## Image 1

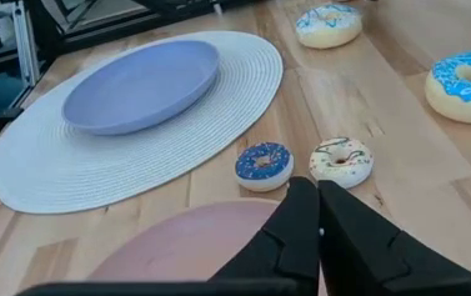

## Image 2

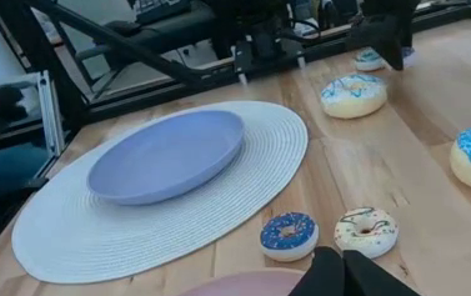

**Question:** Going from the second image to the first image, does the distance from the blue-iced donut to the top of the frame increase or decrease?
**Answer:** decrease

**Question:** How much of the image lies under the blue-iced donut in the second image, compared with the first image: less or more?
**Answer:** less

